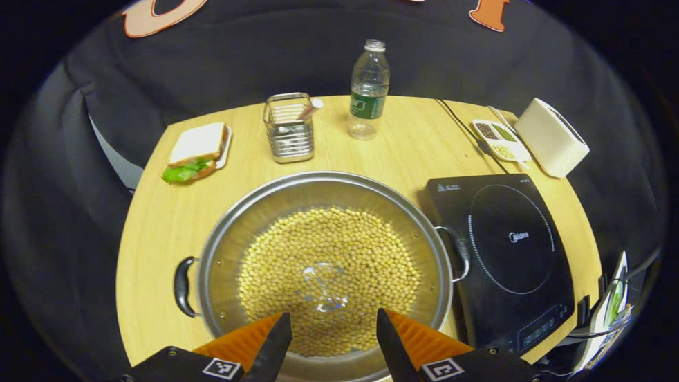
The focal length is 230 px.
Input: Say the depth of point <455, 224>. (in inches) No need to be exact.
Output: 11 in
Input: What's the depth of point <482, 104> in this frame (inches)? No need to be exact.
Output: 25 in
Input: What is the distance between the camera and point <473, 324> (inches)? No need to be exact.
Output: 8 in
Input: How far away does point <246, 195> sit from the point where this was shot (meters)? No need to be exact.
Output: 0.26 m
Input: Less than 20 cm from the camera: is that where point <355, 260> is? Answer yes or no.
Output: No
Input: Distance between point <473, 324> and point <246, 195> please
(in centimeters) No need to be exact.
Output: 35 cm
